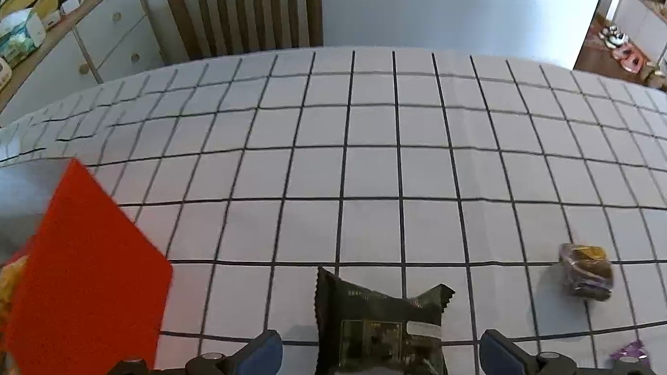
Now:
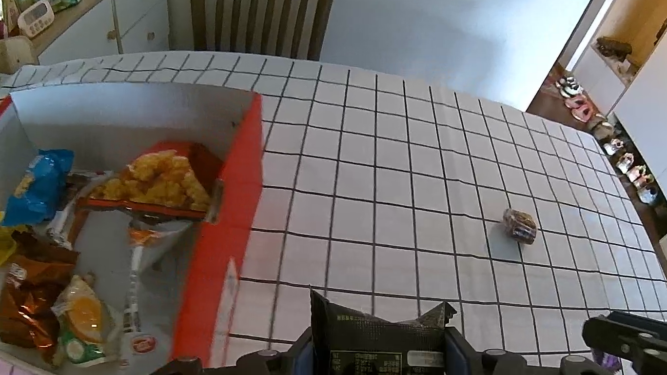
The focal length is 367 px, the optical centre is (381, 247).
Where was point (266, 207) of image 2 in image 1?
[181, 294]
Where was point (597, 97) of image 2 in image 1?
[644, 45]
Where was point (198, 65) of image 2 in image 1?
[131, 92]
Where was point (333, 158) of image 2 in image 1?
[277, 196]
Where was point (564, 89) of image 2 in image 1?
[609, 40]
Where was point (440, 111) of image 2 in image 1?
[449, 87]
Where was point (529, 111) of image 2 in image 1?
[576, 67]
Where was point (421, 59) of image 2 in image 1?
[443, 24]
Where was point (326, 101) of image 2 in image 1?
[278, 104]
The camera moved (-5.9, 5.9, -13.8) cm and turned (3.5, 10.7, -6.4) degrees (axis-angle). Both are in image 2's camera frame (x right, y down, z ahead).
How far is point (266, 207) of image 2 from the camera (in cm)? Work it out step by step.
Same point in image 1: (181, 294)
Lens distortion: too large to triangulate
Estimated depth ≈ 30.8 cm
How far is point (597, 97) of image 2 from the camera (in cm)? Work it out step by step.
Same point in image 1: (644, 45)
Lens distortion: too large to triangulate
Estimated depth ≈ 219.2 cm
